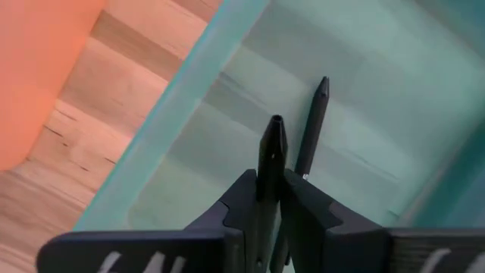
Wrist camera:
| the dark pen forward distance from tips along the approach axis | 38 mm. |
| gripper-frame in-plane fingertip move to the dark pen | Right 14 mm, then down 87 mm. |
